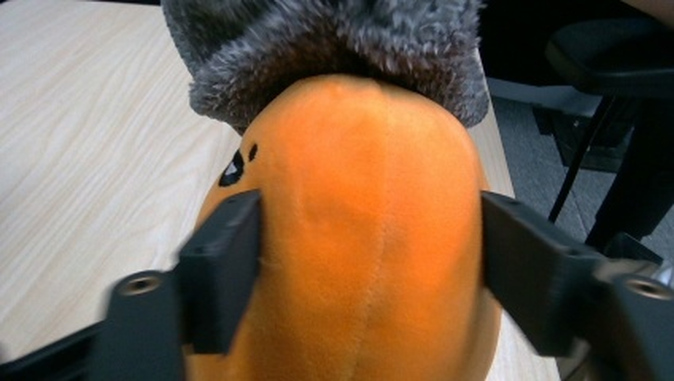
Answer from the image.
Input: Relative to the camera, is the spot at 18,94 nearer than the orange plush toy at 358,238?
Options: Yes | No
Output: No
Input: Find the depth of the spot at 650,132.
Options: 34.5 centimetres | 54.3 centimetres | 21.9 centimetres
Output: 34.5 centimetres
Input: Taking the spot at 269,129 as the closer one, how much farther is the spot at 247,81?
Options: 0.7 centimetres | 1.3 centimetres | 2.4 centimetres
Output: 2.4 centimetres
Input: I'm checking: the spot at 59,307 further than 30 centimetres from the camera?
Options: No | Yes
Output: No
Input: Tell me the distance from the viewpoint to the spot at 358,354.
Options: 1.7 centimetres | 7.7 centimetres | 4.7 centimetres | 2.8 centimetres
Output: 7.7 centimetres
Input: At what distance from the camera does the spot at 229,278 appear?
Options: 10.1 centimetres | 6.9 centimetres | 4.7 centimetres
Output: 6.9 centimetres
